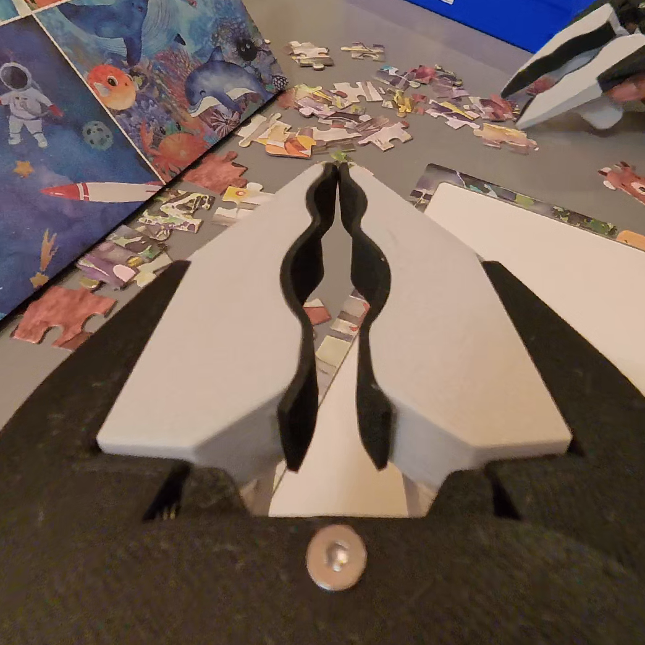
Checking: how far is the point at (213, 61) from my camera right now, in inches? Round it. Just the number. 12
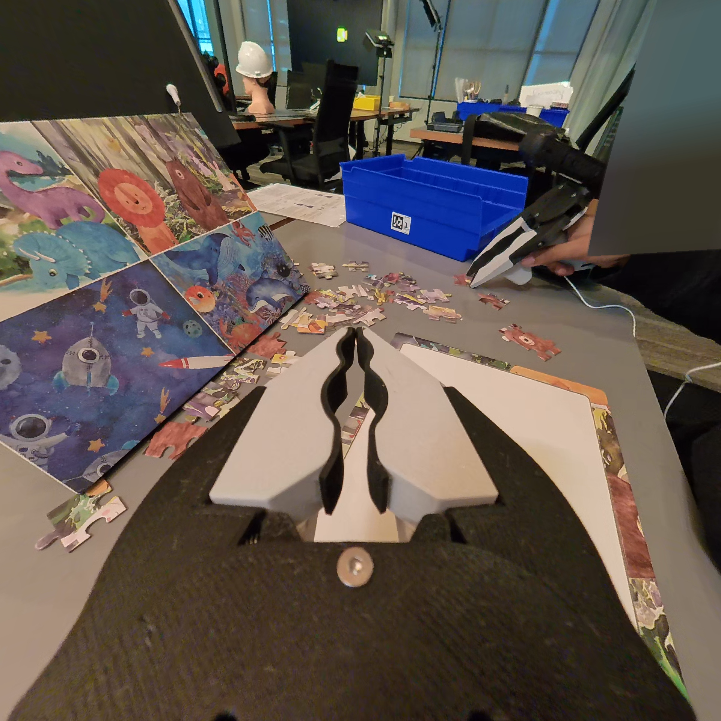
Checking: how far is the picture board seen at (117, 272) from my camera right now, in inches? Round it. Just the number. 9
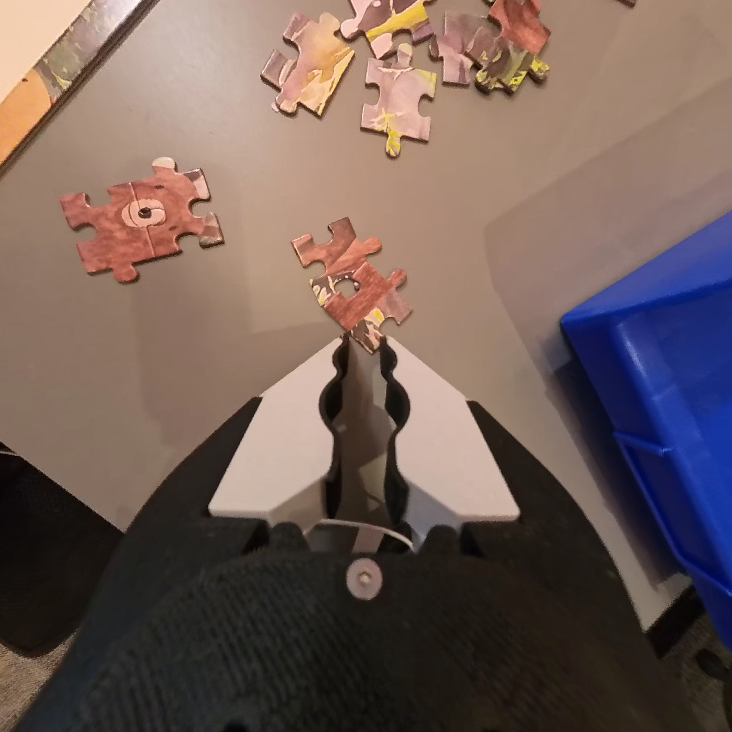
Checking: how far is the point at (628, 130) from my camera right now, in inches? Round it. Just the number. 6
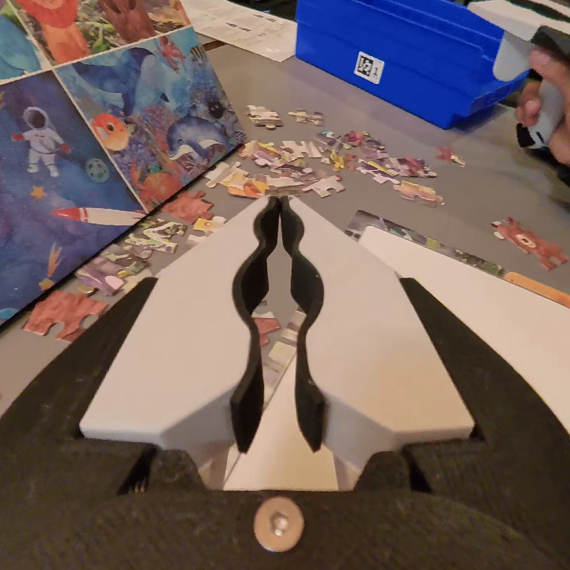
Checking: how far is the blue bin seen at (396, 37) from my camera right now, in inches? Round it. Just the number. 19
